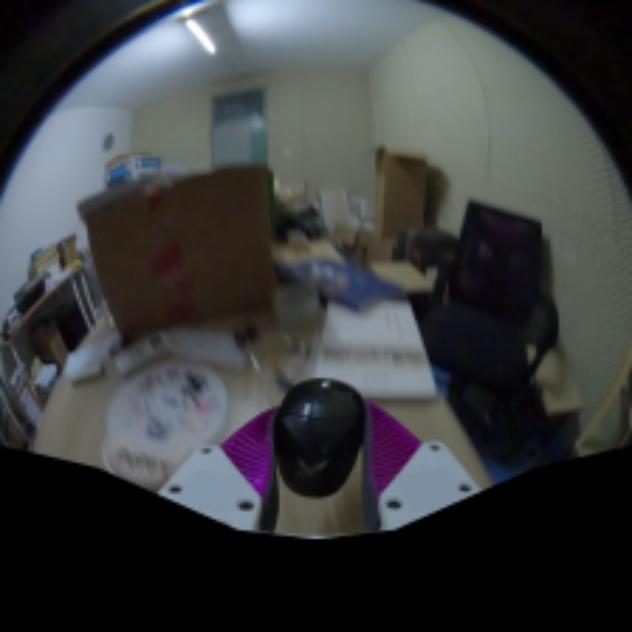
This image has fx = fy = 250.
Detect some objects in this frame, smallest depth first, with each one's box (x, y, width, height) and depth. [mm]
- white round plate: [102, 361, 127, 130], 299 mm
- white notebook: [313, 302, 124, 99], 385 mm
- cardboard box: [79, 166, 197, 170], 431 mm
- black office chair: [420, 203, 139, 215], 898 mm
- black office chair: [392, 226, 65, 48], 1561 mm
- cardboard box: [375, 150, 51, 90], 1696 mm
- cardboard box: [358, 231, 37, 34], 2231 mm

